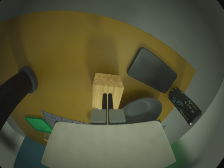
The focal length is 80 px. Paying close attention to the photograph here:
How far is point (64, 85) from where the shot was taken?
20.4cm

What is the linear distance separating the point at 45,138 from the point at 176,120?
2410mm

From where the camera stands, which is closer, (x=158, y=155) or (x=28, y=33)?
(x=158, y=155)

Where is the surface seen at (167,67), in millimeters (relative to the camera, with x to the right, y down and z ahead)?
(150, -44, 192)

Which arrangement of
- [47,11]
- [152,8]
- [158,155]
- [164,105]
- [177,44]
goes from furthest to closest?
[177,44], [152,8], [164,105], [47,11], [158,155]

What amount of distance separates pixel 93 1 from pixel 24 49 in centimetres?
74.9

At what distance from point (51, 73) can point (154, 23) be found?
3.083 feet

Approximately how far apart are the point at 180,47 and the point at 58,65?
1.21 meters

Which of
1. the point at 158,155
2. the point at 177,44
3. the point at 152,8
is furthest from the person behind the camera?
the point at 177,44

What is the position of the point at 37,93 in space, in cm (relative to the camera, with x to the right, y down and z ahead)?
(-25.3, 3.4, 20.9)

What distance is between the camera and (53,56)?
0.16 meters

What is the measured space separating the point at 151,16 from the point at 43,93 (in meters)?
1.01

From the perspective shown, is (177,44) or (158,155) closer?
(158,155)

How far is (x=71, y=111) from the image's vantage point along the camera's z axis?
250 millimetres

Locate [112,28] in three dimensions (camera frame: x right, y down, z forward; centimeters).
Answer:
(0.3, -11.5, 15.0)

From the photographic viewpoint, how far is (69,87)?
0.21 m

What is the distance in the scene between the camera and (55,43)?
15.0cm

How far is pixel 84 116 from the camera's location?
266 millimetres

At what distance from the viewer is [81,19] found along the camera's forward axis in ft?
0.44

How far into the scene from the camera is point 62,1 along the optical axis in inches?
17.39

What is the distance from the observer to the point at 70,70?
0.19 m

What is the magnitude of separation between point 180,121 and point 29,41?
110.29 inches

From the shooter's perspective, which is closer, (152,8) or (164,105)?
(164,105)
